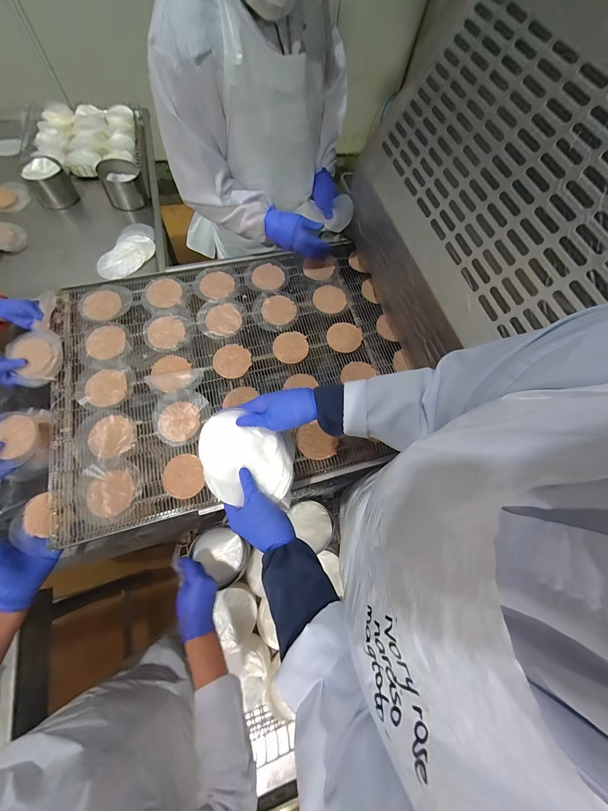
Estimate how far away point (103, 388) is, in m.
0.606
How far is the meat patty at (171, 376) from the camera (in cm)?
62.1
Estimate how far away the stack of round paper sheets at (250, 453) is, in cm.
45.3
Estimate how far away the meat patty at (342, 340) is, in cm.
68.9
